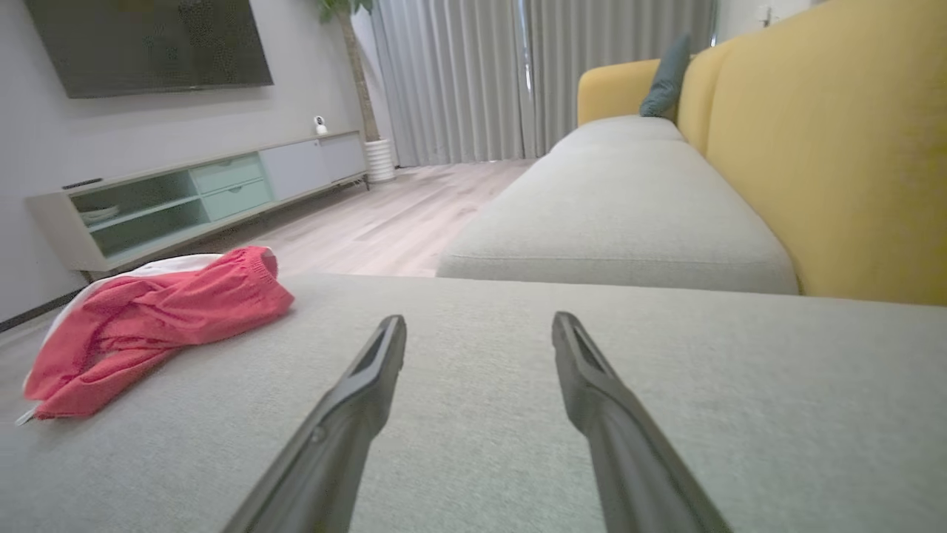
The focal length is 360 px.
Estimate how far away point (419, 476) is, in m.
0.206
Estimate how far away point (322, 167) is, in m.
2.659
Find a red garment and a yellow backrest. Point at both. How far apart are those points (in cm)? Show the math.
Red garment: pixel (152, 315), depth ~ 35.9 cm
Yellow backrest: pixel (826, 134), depth ~ 46.7 cm
Offset in the image plane ~ 83.2 cm
Depth offset = 46.7 - 35.9 = 10.8 cm
Distance = sqrt(offset in the image plane**2 + depth offset**2) = sqrt(83.2**2 + 10.8**2) = 83.9 cm
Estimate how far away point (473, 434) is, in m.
0.225
